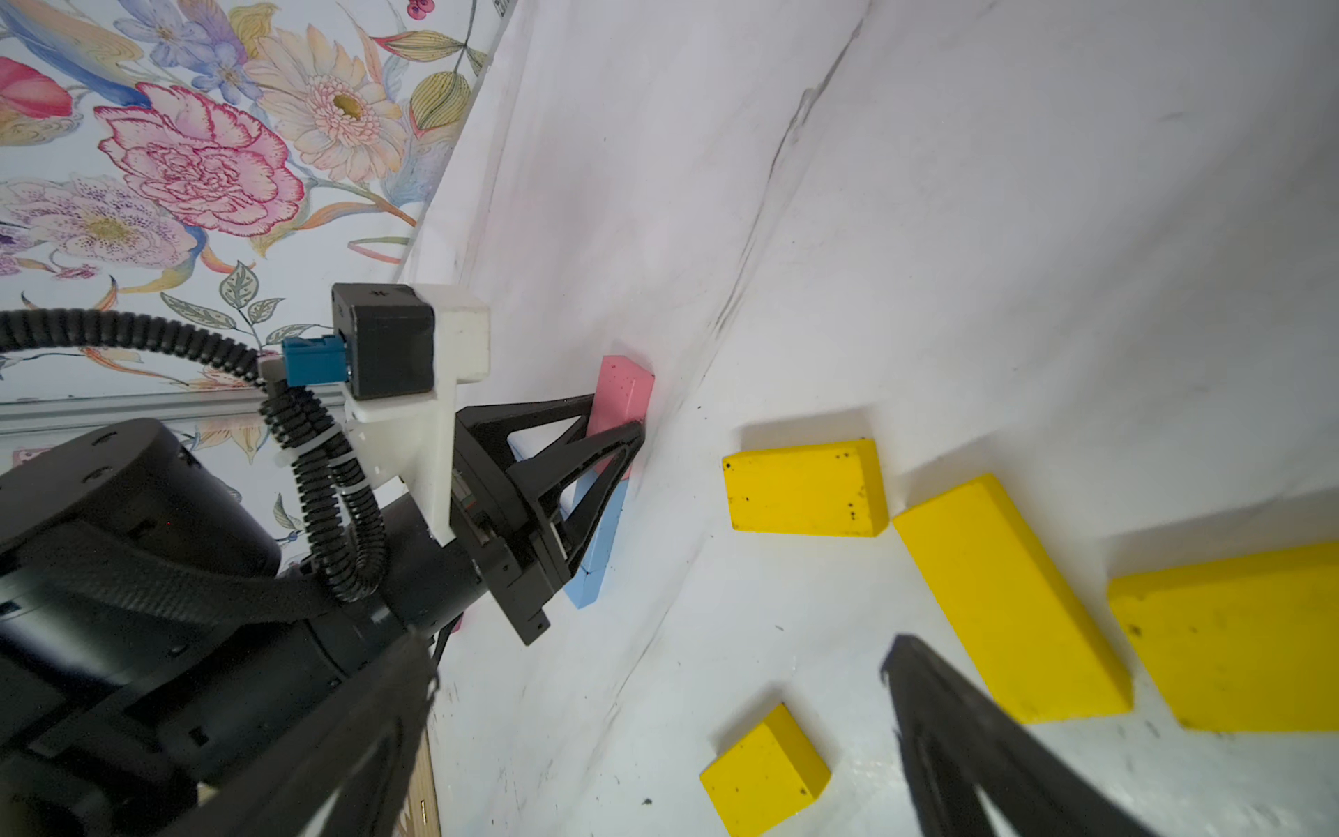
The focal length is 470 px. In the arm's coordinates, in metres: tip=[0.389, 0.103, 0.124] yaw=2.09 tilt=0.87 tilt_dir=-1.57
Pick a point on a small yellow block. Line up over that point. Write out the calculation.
Small yellow block: at (811, 489)
Where the gripper would land: (860, 541)
Gap right in the picture ≈ -0.018 m
Gap up in the picture ≈ 0.014 m
Picture right, in the arm's axes = (cos(yaw), sin(yaw)) = (cos(2.09), sin(2.09)) = (-0.496, 0.868)
Picture up, in the arm's axes = (-sin(yaw), cos(yaw)) = (-0.868, -0.496)
Move = gap right × picture right + gap up × picture up = -0.018 × (-0.496, 0.868) + 0.014 × (-0.868, -0.496) = (-0.003, -0.023) m
New position = tip + move = (0.389, 0.103) + (-0.003, -0.023) = (0.386, 0.080) m
Distance to move = √((-0.003)² + (-0.023)²) = 0.023 m
Lined up already (within 0.02 m)? 0.023 ≥ 0.02, so no
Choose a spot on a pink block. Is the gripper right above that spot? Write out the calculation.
Pink block: at (625, 381)
Where the gripper would land: (860, 541)
Gap right in the picture ≈ -0.123 m
Gap up in the picture ≈ 0.049 m
Picture right, in the arm's axes = (cos(yaw), sin(yaw)) = (cos(2.09), sin(2.09)) = (-0.496, 0.868)
Picture up, in the arm's axes = (-sin(yaw), cos(yaw)) = (-0.868, -0.496)
Move = gap right × picture right + gap up × picture up = -0.123 × (-0.496, 0.868) + 0.049 × (-0.868, -0.496) = (0.018, -0.131) m
New position = tip + move = (0.389, 0.103) + (0.018, -0.131) = (0.407, -0.028) m
Distance to move = √(0.018² + (-0.131)²) = 0.132 m
Lined up (within 0.02 m)? 0.132 ≥ 0.02, so no
